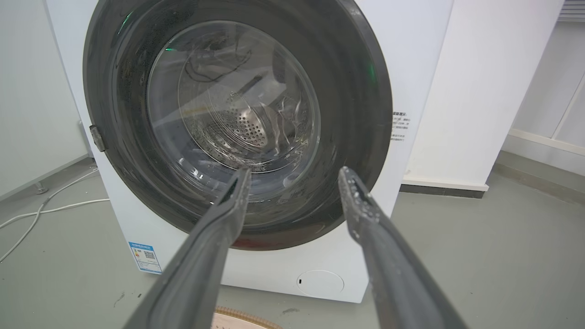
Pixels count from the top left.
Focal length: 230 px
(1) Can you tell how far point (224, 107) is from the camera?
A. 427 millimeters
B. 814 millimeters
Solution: A.
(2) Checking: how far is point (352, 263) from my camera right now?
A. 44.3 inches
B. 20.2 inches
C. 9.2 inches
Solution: B.
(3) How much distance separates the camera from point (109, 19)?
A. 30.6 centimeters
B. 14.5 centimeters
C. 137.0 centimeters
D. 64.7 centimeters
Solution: A.
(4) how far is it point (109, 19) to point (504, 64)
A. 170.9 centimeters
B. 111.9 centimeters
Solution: B.
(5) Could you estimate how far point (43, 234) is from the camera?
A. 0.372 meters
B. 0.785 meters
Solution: B.
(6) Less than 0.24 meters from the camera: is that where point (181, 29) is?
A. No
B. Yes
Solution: A.
